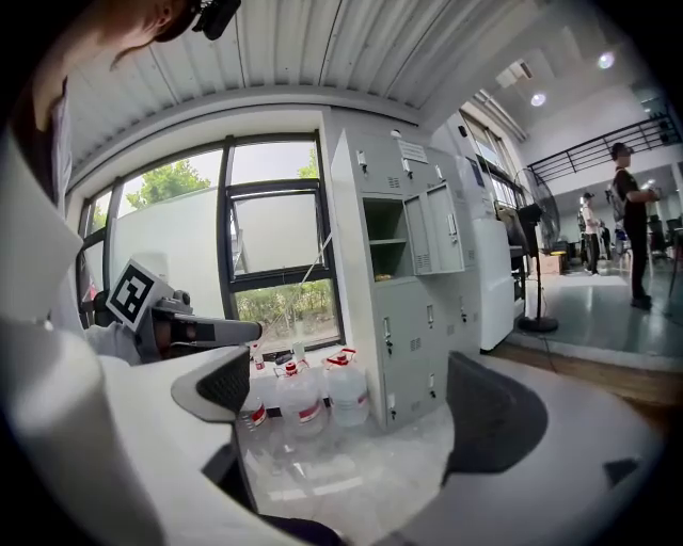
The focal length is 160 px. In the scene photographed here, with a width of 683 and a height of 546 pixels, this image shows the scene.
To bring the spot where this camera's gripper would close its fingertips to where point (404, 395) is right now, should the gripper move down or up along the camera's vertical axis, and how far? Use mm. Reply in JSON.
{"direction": "down", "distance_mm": 651}

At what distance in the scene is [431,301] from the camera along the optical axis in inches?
32.78

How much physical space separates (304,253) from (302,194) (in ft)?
1.898

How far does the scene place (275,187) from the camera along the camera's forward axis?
1.309 meters

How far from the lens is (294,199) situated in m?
1.425

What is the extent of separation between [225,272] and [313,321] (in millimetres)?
871

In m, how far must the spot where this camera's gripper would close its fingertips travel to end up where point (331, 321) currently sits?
1.446

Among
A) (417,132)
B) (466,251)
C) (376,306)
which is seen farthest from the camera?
(417,132)

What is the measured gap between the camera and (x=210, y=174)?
1.151 meters

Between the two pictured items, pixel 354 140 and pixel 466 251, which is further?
pixel 466 251

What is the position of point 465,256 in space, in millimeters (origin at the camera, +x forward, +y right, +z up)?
(932, 807, 112)

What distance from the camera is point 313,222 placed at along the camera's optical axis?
1470 millimetres

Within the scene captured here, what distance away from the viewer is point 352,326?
108.6cm

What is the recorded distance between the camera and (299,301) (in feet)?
4.619

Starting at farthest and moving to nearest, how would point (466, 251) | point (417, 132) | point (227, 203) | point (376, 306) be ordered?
1. point (417, 132)
2. point (227, 203)
3. point (466, 251)
4. point (376, 306)

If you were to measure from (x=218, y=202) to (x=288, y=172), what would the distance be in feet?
2.343

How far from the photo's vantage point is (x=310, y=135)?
1429 millimetres

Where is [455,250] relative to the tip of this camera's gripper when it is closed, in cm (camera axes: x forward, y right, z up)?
(54.0, 50.6, 15.8)

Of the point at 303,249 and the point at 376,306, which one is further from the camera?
the point at 303,249

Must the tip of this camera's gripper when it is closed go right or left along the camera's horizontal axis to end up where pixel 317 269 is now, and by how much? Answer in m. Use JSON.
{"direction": "left", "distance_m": 0.233}

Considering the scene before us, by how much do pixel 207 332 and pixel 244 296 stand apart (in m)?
1.354

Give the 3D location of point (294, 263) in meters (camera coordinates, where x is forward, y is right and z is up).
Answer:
(1.411, -0.464, 0.083)

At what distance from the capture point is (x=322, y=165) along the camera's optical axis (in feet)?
4.533

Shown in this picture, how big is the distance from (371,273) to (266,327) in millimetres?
1116

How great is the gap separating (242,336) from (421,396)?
1.101 meters

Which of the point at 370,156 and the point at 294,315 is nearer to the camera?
the point at 370,156

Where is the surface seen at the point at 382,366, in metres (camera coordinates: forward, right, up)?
(0.737, 0.187, -0.472)
